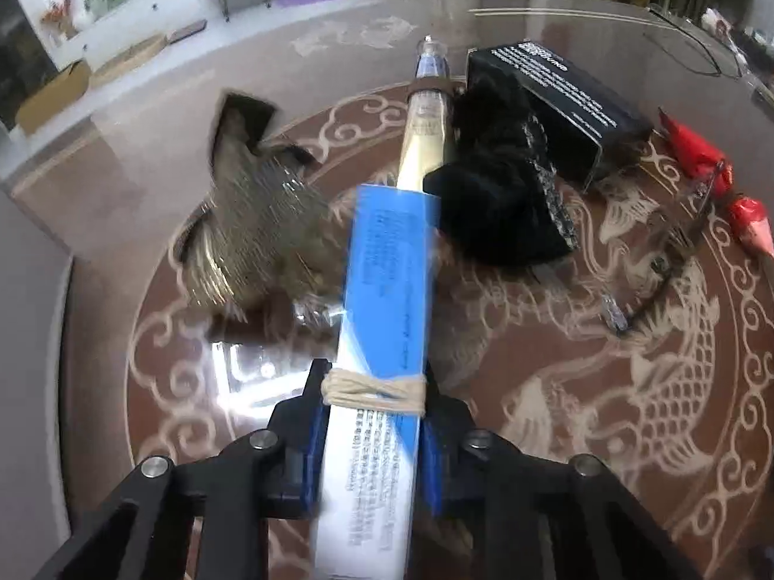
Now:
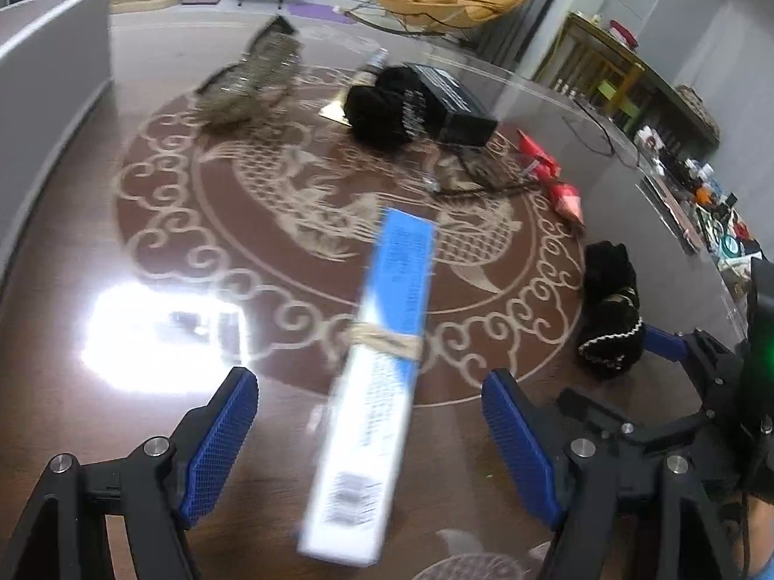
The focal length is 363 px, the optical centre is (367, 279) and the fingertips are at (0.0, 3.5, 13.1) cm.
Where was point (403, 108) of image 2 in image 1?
[534, 180]
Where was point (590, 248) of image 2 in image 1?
out of view
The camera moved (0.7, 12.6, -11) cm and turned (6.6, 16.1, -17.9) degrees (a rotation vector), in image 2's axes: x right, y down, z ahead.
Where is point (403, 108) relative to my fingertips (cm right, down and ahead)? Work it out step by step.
Match in image 1: (534, 180)
Lens distortion: too large to triangulate
Depth by eye ≈ 25.7 cm
Right of the camera ≈ 2.8 cm
Down from the camera ≈ -13.2 cm
From the fingertips = (right, down, depth) - fingertips = (2.8, -13.2, 25.7) - (0.0, 3.5, 13.1) = (2.8, -16.7, 12.6) cm
Would closing now pinch that exact spot? no
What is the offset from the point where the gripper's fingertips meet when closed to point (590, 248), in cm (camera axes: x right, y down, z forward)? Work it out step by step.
Match in image 1: out of view, so can't triangulate
Depth by eye ≈ 23.8 cm
Right of the camera ≈ 17.0 cm
Down from the camera ≈ -2.4 cm
From the fingertips = (right, down, depth) - fingertips = (17.0, -2.4, 23.8) - (0.0, 3.5, 13.1) = (17.0, -5.9, 10.7) cm
Would closing now pinch that exact spot? no
